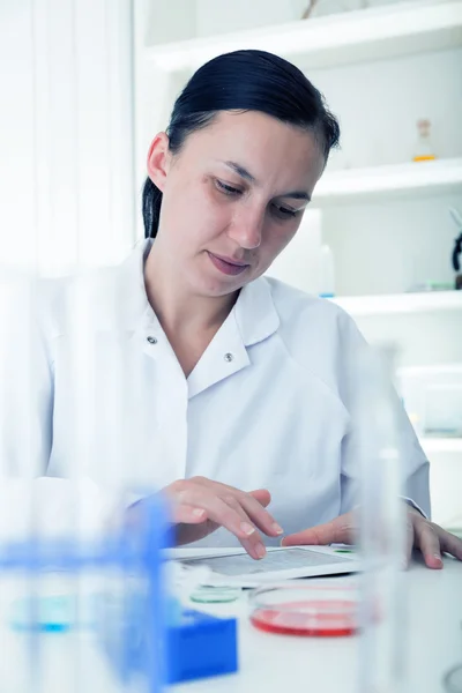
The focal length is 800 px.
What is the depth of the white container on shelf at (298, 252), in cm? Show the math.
Edge pixels: (311, 208), (311, 294)
Actual size ≈ 24.6 cm
Size in pixels = 294 - 208 = 86 px
Distance = focal length · actual size / size in pixels = 800 · 24.6 / 86 = 228.8 cm
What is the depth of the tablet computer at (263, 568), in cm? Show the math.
Edge pixels: (171, 559), (357, 557)
Actual size ≈ 16.7 cm
Size in pixels = √((357 - 171)² + (559 - 557)²) = 186 px
Distance = focal length · actual size / size in pixels = 800 · 16.7 / 186 = 71.8 cm
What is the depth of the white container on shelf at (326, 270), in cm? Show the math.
Edge pixels: (326, 244), (326, 297)
Actual size ≈ 15.4 cm
Size in pixels = 297 - 244 = 53 px
Distance = focal length · actual size / size in pixels = 800 · 15.4 / 53 = 232.5 cm
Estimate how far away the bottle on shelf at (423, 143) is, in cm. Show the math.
Edge pixels: (419, 119), (425, 161)
Actual size ≈ 12.2 cm
Size in pixels = √((425 - 419)² + (161 - 119)²) = 42 px
Distance = focal length · actual size / size in pixels = 800 · 12.2 / 42 = 232.4 cm
